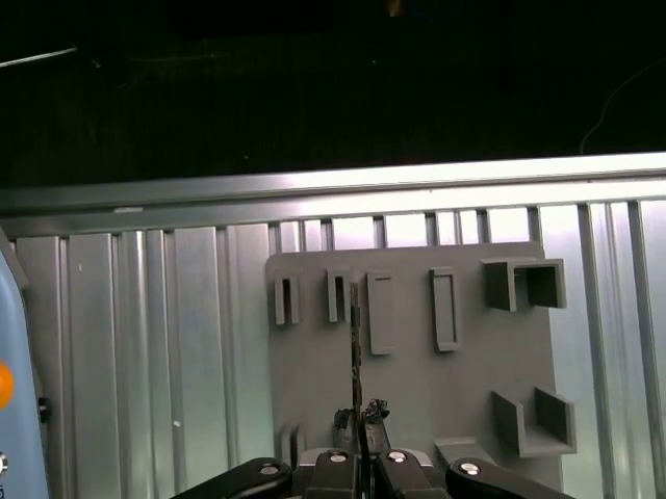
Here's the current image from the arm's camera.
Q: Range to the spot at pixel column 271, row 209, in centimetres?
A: Somewhere near 31.2 cm.
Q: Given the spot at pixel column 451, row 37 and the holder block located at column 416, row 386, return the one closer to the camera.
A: It's the holder block located at column 416, row 386.
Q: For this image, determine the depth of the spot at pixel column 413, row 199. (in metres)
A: Looks like 0.315 m.
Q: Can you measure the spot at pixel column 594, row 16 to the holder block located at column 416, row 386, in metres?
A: About 1.357 m.
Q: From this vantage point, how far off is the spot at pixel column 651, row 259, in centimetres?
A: Approximately 31.6 cm.
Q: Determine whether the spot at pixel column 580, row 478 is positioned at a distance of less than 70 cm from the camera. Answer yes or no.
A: yes
